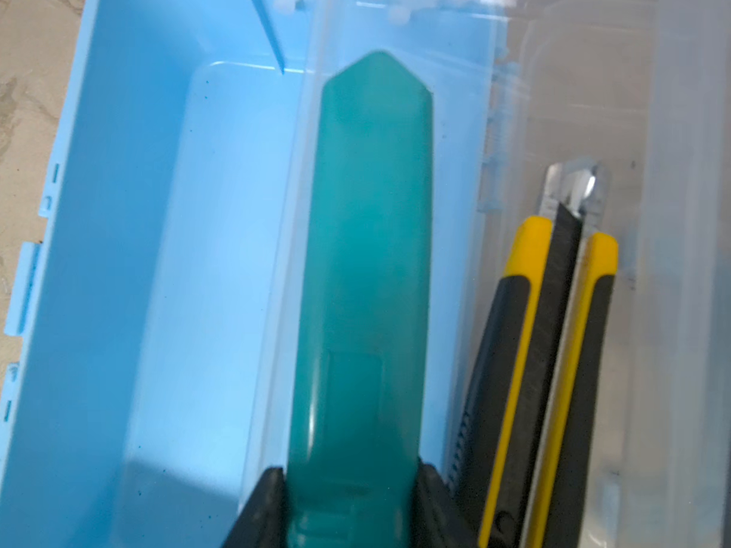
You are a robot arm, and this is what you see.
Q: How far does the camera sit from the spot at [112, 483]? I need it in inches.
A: ~7.7 in
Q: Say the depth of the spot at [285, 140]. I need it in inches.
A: ~8.4 in
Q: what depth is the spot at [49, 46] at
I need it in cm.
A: ~22.6 cm
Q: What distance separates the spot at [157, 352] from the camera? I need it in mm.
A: ~206 mm
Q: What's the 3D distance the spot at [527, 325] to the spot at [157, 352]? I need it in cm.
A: ~18.0 cm
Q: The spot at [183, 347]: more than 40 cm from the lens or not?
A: No
